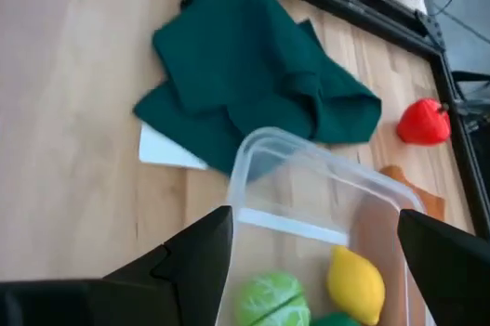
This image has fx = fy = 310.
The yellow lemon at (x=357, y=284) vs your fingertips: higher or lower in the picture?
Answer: The yellow lemon at (x=357, y=284) is lower in the picture.
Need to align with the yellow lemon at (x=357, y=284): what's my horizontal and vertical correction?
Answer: Approximately 4.3 centimeters right and 10.6 centimeters down.
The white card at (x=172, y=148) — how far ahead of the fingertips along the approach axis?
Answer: Roughly 12.2 centimeters ahead of the tips.
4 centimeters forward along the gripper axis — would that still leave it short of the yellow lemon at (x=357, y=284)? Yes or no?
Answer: Yes
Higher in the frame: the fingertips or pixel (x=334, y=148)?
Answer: Pixel (x=334, y=148) is higher in the frame.
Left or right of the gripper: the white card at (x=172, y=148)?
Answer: Going by the photo, left.
